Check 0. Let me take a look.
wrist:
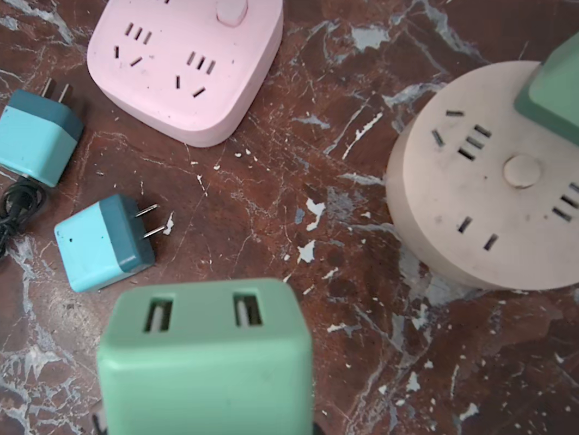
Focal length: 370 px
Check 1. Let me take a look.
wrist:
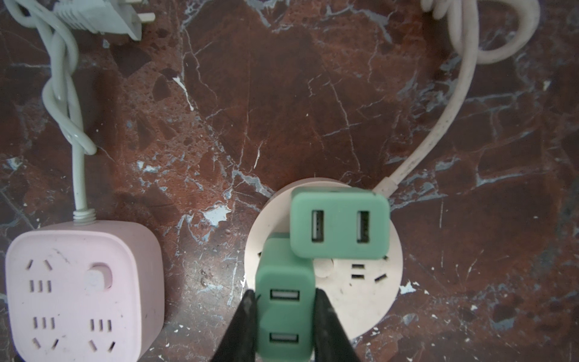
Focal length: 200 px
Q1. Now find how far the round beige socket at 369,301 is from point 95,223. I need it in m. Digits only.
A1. 0.197

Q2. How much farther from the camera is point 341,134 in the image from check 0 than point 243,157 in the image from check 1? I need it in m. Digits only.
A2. 0.070

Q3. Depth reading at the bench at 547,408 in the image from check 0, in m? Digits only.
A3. 0.211

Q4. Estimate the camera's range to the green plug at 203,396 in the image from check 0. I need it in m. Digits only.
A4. 0.063

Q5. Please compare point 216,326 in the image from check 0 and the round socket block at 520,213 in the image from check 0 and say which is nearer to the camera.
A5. point 216,326 in the image from check 0

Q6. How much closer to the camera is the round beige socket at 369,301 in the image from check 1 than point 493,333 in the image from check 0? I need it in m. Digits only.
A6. 0.089

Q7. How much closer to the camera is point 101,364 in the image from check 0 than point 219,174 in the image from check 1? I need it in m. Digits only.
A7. 0.099

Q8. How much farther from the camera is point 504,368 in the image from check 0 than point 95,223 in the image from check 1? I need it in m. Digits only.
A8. 0.063

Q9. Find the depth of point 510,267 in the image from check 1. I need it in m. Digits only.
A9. 0.152

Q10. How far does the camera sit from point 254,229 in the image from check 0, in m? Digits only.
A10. 0.217

